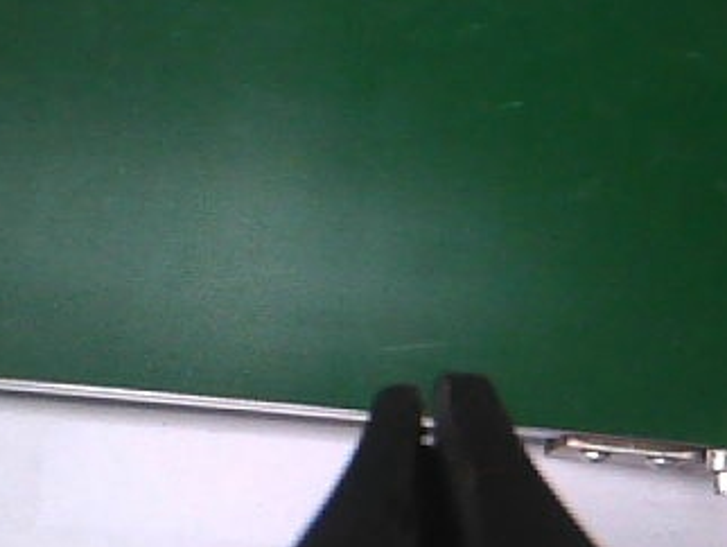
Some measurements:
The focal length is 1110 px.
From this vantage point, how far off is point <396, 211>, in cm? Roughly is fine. 27
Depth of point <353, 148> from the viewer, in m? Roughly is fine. 0.28
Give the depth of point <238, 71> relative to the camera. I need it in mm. 284
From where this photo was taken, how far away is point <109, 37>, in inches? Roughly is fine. 11
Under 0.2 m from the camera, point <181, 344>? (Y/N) N
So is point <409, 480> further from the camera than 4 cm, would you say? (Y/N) Y
